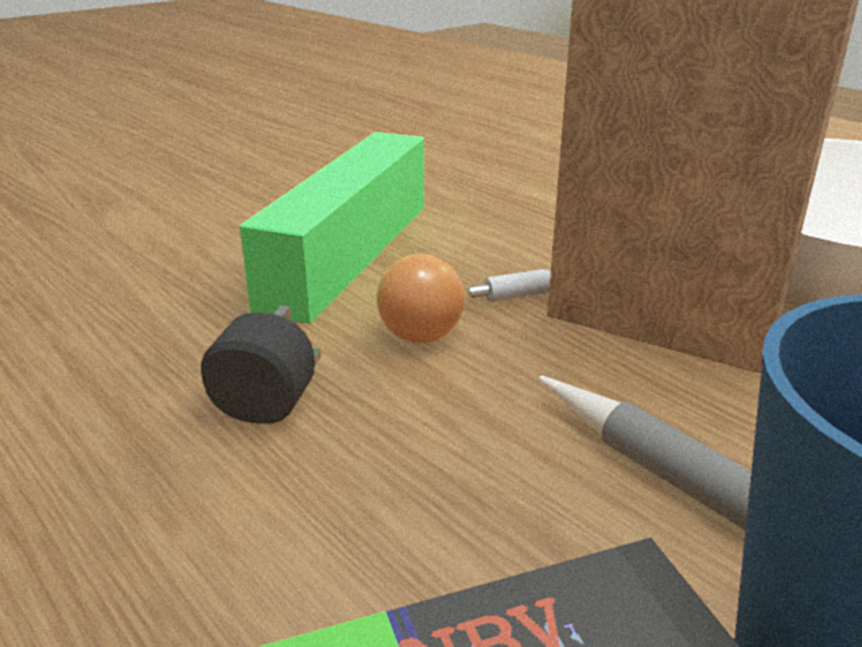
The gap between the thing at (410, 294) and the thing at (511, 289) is 21 millimeters.
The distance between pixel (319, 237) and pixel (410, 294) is 61 millimeters.
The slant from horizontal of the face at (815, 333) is 84 degrees.
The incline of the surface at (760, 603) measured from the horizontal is 84 degrees.
